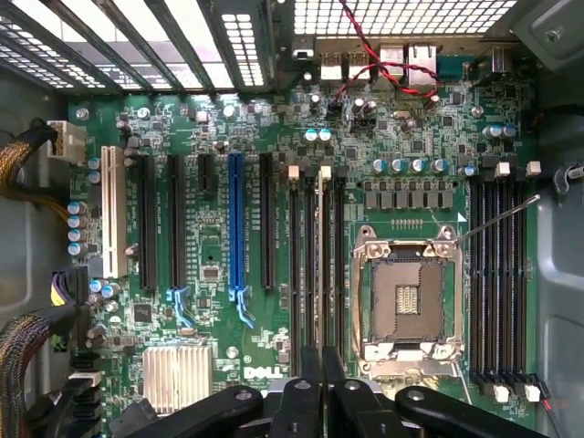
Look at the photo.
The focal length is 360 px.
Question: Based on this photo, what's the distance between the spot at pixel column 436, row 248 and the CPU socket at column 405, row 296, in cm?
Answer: approx. 3.9 cm

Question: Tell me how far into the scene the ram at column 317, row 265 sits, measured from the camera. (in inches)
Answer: approx. 9.7 in

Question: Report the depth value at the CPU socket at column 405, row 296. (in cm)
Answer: approx. 24.7 cm

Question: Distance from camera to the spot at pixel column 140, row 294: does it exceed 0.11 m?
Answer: yes

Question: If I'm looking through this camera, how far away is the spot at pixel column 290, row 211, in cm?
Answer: approx. 24.5 cm

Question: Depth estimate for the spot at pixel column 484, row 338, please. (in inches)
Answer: approx. 9.8 in

